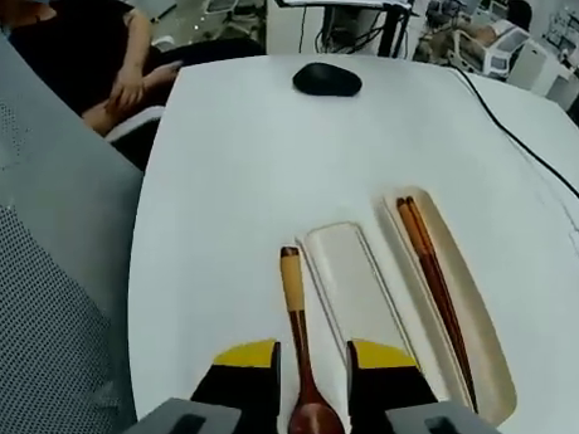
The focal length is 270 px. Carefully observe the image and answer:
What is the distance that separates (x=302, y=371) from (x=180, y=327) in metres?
0.100

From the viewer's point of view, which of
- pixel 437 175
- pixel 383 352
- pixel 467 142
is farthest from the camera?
pixel 467 142

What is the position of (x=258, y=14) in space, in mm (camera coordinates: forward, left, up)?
(2318, 387, 2251)

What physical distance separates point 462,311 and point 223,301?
7.90 inches

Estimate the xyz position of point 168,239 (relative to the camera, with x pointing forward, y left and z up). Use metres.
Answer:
(0.228, 0.113, -0.020)

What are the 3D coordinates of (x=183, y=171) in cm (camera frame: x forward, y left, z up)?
(27.2, 11.6, 5.0)

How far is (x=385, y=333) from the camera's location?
184mm

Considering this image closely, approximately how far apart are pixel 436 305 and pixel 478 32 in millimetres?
2357

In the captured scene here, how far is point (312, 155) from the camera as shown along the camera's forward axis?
285 millimetres

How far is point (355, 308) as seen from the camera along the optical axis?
196 mm

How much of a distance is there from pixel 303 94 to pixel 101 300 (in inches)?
13.99

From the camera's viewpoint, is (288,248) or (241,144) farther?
(241,144)

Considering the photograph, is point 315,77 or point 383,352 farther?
point 315,77

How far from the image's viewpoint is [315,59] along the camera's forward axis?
42.2 centimetres

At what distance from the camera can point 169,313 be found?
0.629 feet

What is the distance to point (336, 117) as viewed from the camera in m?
0.324

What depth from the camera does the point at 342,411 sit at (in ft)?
0.500

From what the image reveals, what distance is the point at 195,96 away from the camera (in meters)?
0.354

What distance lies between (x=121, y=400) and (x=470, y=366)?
0.312 meters

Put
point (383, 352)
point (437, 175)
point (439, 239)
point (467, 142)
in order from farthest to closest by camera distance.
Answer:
point (467, 142), point (437, 175), point (439, 239), point (383, 352)

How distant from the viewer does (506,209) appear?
25.2 centimetres

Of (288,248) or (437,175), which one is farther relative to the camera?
(437,175)

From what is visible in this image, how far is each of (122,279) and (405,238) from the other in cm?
28.0
